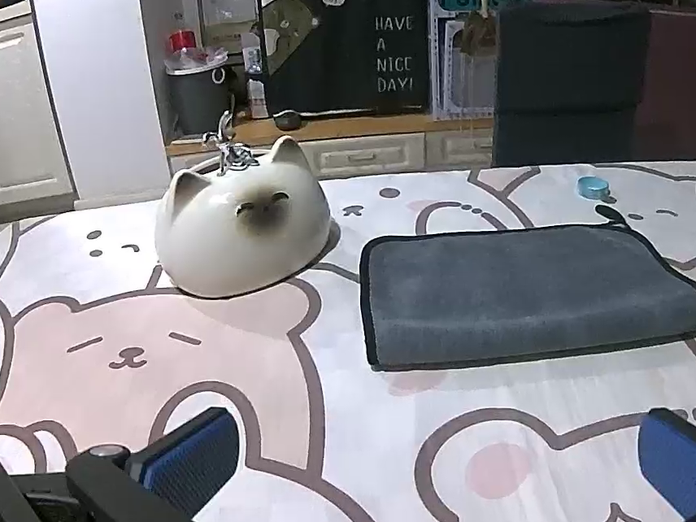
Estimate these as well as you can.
For someone facing the lens head-on, which arm, left or right, could reach the dark grey towel at (534, 293) without crossing their body?
Answer: Left.
Scanning the photo from its left edge to its right, does the centre come after or before the dark grey towel at (534, 293)?
Answer: Before.
